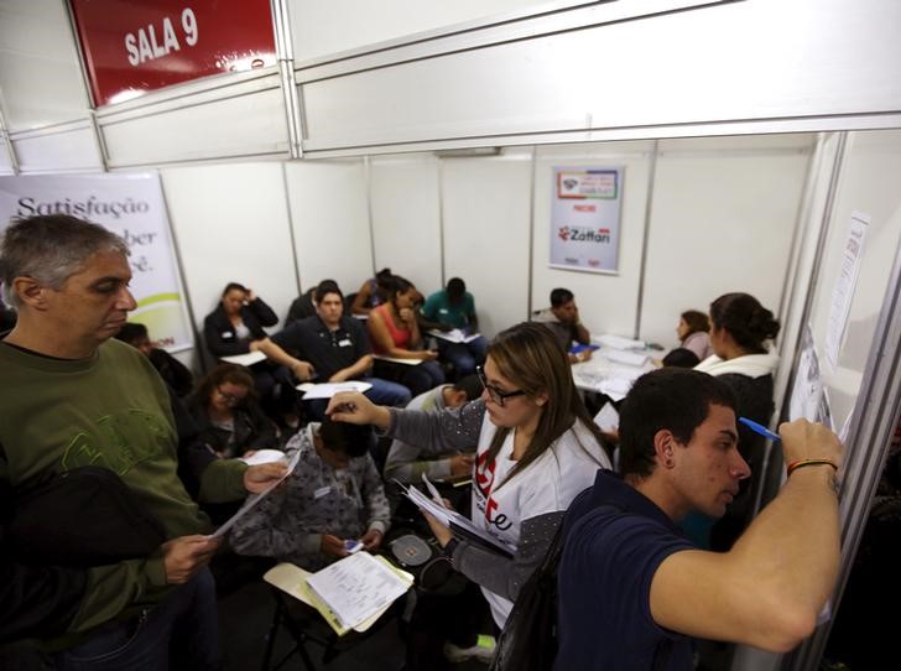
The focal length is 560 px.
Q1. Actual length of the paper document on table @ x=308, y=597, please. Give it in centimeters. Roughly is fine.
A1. The true length of the paper document on table @ x=308, y=597, not its pixel size, is 34 cm.

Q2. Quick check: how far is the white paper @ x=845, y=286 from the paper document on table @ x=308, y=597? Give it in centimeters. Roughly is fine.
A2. The distance from the white paper @ x=845, y=286 to the paper document on table @ x=308, y=597 is 138 cm.

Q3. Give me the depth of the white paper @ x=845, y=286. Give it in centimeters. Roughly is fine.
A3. The scene depth at the white paper @ x=845, y=286 is 105 cm.

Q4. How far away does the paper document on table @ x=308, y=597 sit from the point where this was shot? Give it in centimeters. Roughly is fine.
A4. The camera is separated from the paper document on table @ x=308, y=597 by 141 cm.

